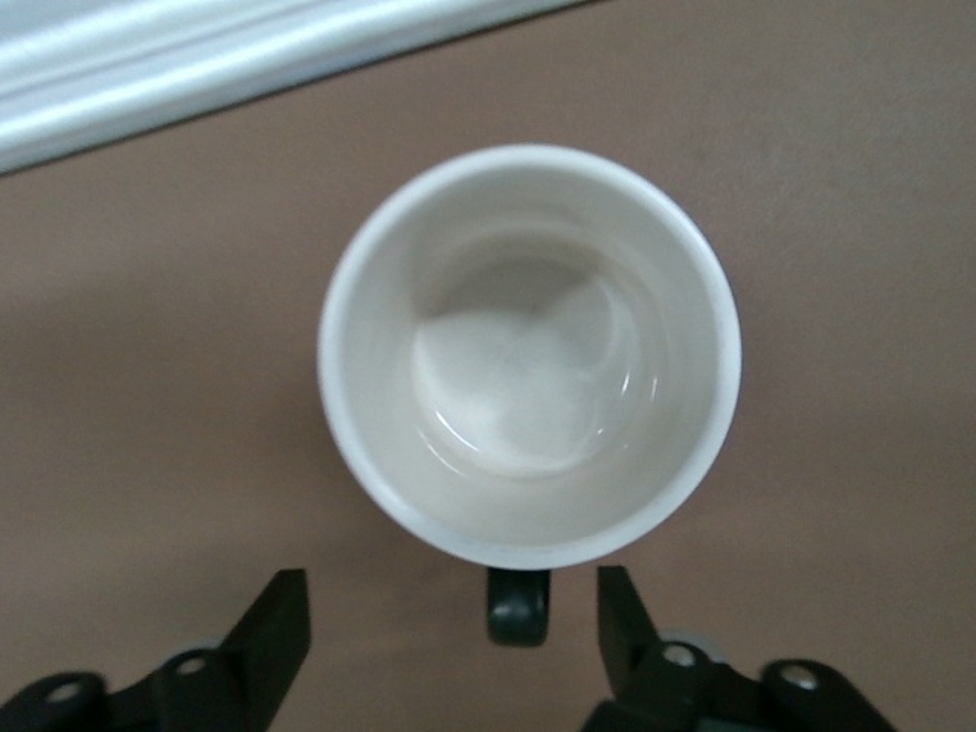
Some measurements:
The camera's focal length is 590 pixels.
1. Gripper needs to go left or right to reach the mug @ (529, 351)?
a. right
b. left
a. right
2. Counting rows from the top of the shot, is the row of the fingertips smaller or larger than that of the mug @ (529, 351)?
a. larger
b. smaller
a. larger
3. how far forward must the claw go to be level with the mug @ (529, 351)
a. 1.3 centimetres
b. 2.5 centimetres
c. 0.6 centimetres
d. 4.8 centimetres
d. 4.8 centimetres
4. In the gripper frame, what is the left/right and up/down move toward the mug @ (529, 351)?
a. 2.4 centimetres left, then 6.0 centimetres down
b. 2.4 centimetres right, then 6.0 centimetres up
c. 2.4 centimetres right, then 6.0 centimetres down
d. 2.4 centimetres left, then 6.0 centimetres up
b. 2.4 centimetres right, then 6.0 centimetres up
